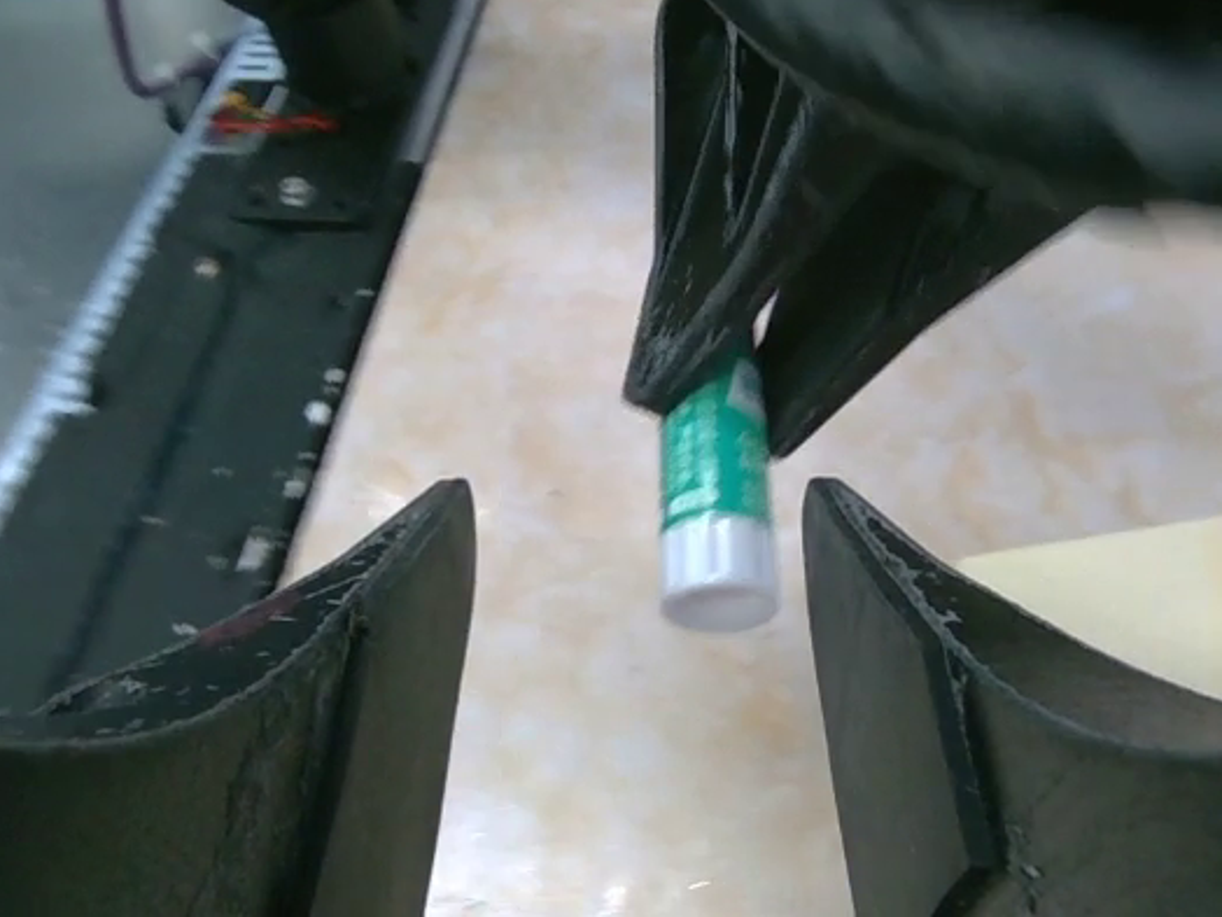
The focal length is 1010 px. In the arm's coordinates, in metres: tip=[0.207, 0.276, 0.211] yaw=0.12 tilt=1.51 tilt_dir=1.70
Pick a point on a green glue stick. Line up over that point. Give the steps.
Green glue stick: pixel (719, 542)
Spot straight below the gripper: (648, 557)
Offset right in the picture: about 0.012 m
Offset up in the picture: about 0.000 m
Picture right, in the arm's axes = (cos(yaw), sin(yaw)) = (cos(0.12), sin(0.12)) = (0.993, 0.120)
Picture up, in the arm's axes = (-sin(yaw), cos(yaw)) = (-0.120, 0.993)
Move = offset right * picture right + offset up * picture up = 0.012 * (0.993, 0.120) + 0.000 * (-0.120, 0.993) = (0.012, 0.001) m
New position = tip + move = (0.207, 0.276) + (0.012, 0.001) = (0.219, 0.277) m
Distance to move = sqrt(0.012^2 + 0.001^2) = 0.012 m
Already lined up (within 0.02 m)? 0.012 < 0.02, so yes
